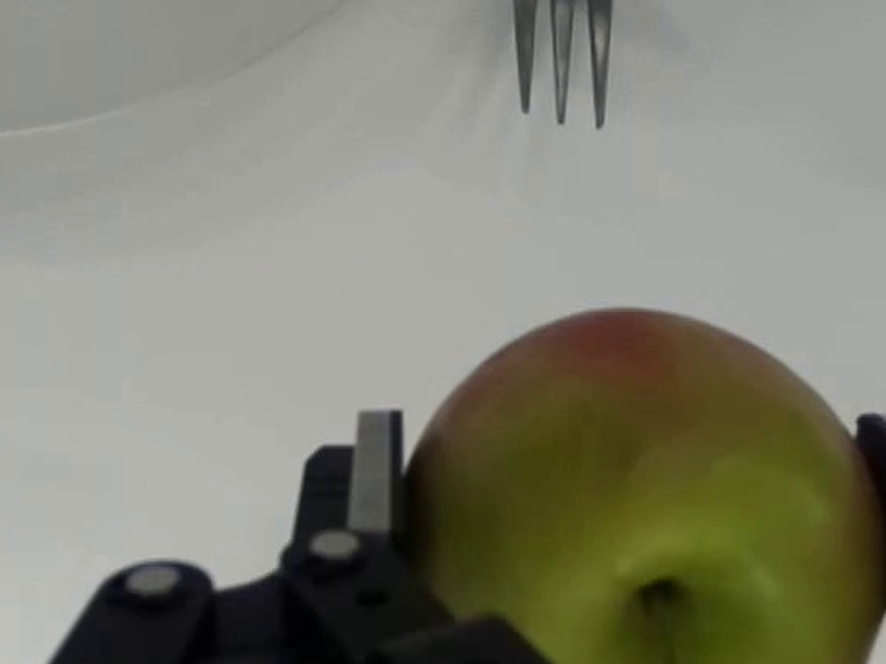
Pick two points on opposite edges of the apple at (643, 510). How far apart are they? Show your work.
Real span ~ 6.1 cm
Edges: (415, 481), (878, 541)
Span in pixels = sqrt((878 - 415)**2 + (541 - 481)**2) = 467 px
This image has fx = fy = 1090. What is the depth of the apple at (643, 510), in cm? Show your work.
Depth = focal length * real span / span in pixels = 1090 * 6.1 / 467 = 14.2 cm
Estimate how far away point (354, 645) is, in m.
0.10
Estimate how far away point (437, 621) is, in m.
0.11
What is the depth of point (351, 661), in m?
0.10
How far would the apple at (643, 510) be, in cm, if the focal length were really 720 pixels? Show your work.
Depth = focal length * real span / span in pixels = 720 * 6.1 / 467 = 9.4 cm
